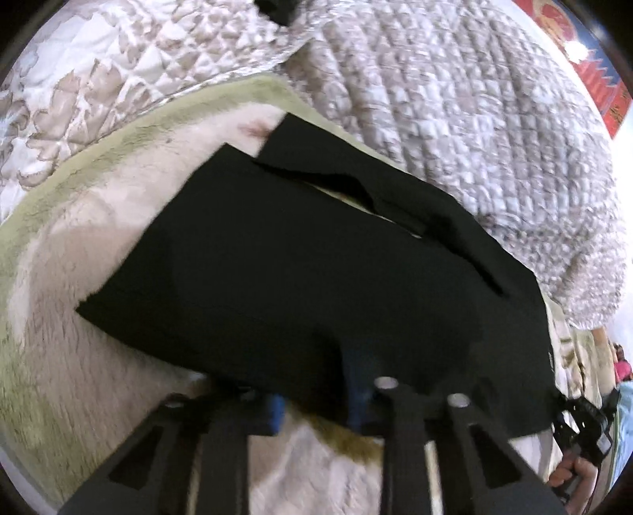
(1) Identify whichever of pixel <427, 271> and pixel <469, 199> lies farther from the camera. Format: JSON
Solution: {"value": "pixel <469, 199>"}
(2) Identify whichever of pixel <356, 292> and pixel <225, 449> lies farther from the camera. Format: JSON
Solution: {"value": "pixel <356, 292>"}
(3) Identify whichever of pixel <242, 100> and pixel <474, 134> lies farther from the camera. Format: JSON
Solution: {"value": "pixel <474, 134>"}
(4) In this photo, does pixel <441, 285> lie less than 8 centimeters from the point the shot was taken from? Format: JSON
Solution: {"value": false}
